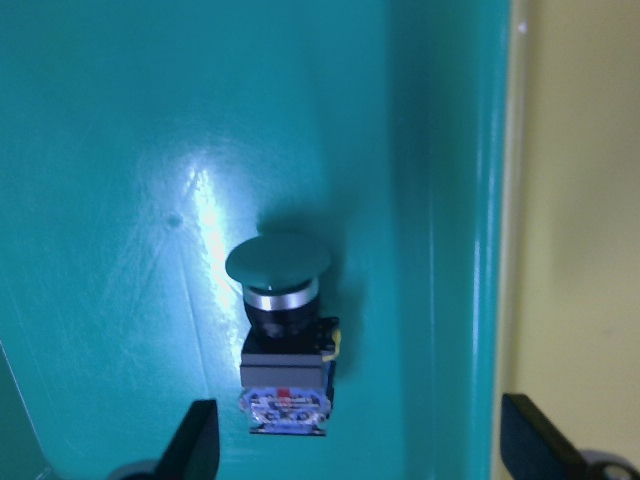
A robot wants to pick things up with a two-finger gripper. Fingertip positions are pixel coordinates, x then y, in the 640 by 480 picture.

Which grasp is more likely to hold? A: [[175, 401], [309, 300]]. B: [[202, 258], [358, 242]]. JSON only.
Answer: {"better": "B", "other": "finger_hits_object"}

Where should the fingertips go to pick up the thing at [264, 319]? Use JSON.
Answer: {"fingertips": [[226, 326], [365, 321]]}

